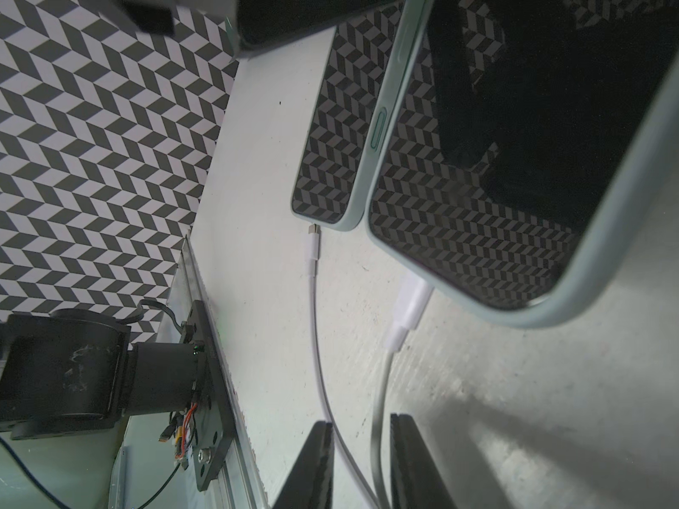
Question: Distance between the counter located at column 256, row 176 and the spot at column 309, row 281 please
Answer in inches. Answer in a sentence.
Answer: The distance of the counter located at column 256, row 176 from the spot at column 309, row 281 is about 6.3 inches.

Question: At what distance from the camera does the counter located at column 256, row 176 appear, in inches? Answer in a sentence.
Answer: Looking through the camera, the counter located at column 256, row 176 is about 11.5 inches away.

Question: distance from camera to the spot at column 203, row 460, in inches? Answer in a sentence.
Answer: The camera sees the spot at column 203, row 460 at a depth of 8.3 inches.

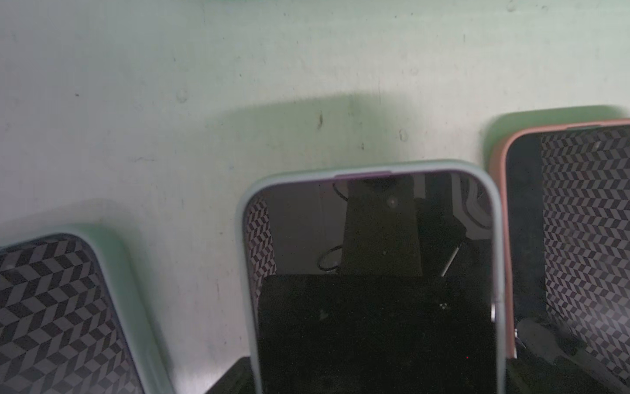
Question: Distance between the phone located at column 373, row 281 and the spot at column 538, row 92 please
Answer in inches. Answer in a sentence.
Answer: The distance of the phone located at column 373, row 281 from the spot at column 538, row 92 is about 4.3 inches.

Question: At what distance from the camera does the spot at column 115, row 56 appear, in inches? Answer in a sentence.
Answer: Looking through the camera, the spot at column 115, row 56 is about 4.6 inches away.

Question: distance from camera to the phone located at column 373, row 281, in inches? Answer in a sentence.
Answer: The camera sees the phone located at column 373, row 281 at a depth of 3.3 inches.

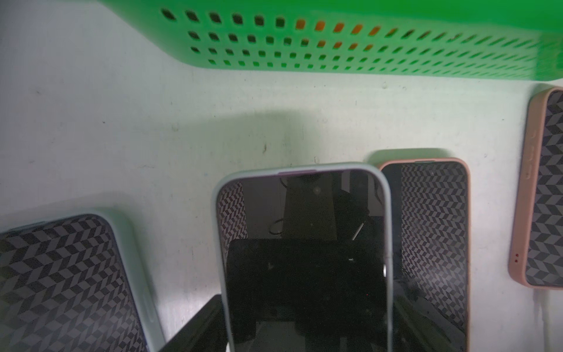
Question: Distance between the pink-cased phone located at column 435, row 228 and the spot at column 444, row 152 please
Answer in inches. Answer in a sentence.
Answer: The distance of the pink-cased phone located at column 435, row 228 from the spot at column 444, row 152 is about 2.1 inches.

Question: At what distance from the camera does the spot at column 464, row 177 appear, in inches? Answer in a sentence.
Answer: Looking through the camera, the spot at column 464, row 177 is about 5.6 inches away.

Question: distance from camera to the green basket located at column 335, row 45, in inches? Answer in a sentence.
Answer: The camera sees the green basket located at column 335, row 45 at a depth of 3.8 inches.

